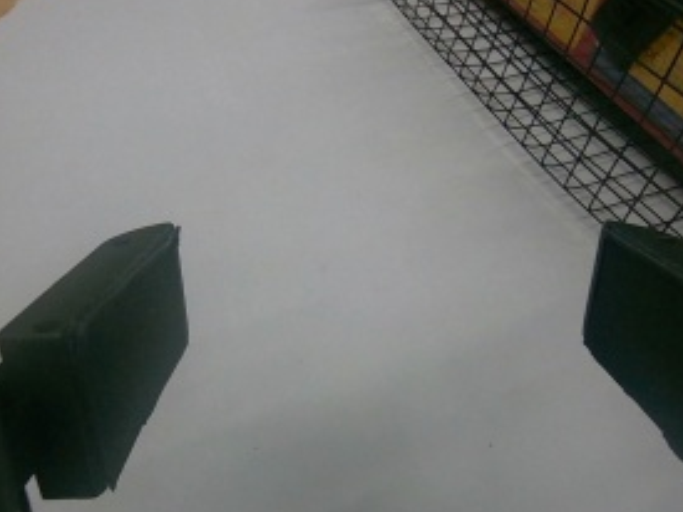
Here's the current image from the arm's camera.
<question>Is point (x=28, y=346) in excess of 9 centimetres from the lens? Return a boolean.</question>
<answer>False</answer>
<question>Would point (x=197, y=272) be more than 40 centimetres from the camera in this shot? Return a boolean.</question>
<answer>False</answer>
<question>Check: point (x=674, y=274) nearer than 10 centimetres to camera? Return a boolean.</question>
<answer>True</answer>
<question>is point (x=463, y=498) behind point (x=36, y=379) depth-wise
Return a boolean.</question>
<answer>True</answer>
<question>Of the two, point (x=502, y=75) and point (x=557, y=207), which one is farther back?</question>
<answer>Point (x=502, y=75).</answer>
